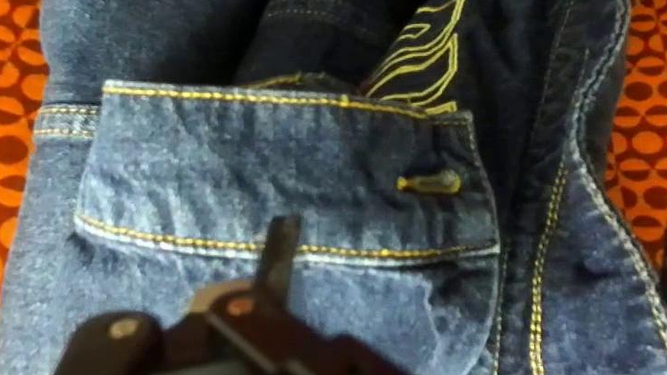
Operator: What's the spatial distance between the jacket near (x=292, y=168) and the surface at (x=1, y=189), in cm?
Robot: 13 centimetres.
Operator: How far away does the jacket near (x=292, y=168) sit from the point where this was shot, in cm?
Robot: 18 centimetres.
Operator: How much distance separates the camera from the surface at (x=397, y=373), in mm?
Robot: 93 millimetres.
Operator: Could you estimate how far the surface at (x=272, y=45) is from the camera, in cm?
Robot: 27 centimetres.
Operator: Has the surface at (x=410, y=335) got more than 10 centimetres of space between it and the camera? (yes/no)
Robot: Yes.
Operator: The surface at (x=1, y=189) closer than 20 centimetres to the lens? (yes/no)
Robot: No.
